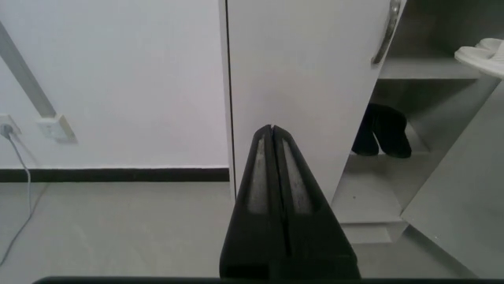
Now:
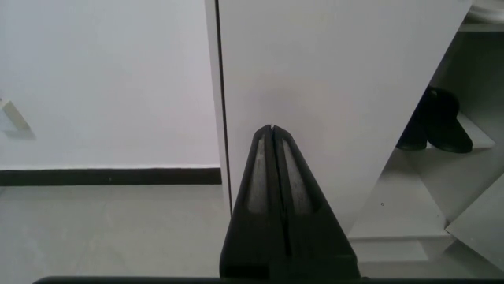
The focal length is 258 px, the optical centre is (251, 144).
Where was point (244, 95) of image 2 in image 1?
[248, 122]
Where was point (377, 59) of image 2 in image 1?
[330, 102]
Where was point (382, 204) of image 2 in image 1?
[353, 197]
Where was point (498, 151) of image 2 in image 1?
[430, 157]
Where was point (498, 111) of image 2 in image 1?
[431, 128]
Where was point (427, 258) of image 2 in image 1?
[390, 240]
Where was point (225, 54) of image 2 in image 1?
[237, 100]
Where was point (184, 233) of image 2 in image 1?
[197, 220]
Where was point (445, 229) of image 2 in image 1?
[400, 216]
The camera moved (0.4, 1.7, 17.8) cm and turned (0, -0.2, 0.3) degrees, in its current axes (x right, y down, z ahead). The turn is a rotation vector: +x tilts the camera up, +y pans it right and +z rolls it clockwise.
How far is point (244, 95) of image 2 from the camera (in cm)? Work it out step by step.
In image 1: (248, 122)
Lens distortion: small
Without the rotation = (248, 122) rotated by (0, 0.2, -0.3) degrees = (249, 122)
Disparity in y = 122 − 95 = 27 px
Pixels from centre = 122 − 144 = -22 px
Depth = (focal length × move down − pixels from centre × move ahead) / disparity = (258 × 1.7 − (-22) × 17.8) / 27 = (438.6 − (-391.6)) / 27 = 830.2 / 27 = 30.7 cm
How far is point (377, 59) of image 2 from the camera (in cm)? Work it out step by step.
In image 1: (330, 102)
Lens distortion: small
Without the rotation = (330, 102) rotated by (0, 0.2, -0.3) degrees = (331, 102)
Disparity in x = 331 − 377 = -46 px
Pixels from centre = 331 − 251 = 80 px
Depth = (focal length × move right − pixels from centre × move ahead) / disparity = (258 × 0.4 − 80 × 17.8) / (-46) = (103.2 − 1424) / (-46) = -1320.8 / (-46) = 28.7 cm
